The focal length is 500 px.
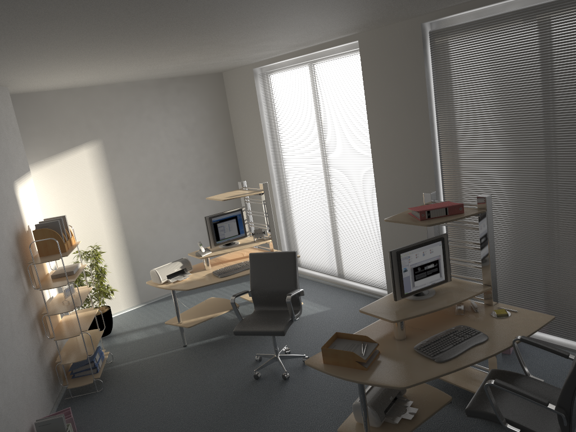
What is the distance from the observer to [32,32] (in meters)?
2.69

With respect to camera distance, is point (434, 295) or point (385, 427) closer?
point (385, 427)

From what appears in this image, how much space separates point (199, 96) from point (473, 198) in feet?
13.9

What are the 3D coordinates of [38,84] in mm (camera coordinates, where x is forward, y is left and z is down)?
(5196, 2599, -1368)

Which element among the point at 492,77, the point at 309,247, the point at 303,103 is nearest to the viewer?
the point at 492,77

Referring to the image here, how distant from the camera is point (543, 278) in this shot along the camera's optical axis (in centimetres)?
432

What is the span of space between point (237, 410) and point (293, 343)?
3.77 ft

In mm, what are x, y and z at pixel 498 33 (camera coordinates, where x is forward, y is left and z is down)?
(4090, -1723, -1497)

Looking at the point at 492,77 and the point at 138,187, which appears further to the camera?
the point at 138,187

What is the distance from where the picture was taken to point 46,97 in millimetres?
5996

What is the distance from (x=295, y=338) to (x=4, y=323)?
271 cm

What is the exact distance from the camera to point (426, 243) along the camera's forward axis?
3.58 meters

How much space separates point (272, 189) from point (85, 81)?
280 cm

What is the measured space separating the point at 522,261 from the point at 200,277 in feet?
10.5

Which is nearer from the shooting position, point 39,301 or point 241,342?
point 39,301

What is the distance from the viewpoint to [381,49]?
498 centimetres

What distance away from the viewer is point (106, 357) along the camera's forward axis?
206 inches

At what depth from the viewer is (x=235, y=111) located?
738 centimetres

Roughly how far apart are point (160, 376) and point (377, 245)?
9.10 feet

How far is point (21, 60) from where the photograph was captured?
3.53m

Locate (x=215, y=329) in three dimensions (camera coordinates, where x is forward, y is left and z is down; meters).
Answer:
(5.79, 0.84, 1.32)

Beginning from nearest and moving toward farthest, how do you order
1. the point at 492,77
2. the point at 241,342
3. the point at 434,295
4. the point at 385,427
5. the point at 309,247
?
the point at 385,427, the point at 434,295, the point at 492,77, the point at 241,342, the point at 309,247

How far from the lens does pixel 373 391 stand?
11.1 ft
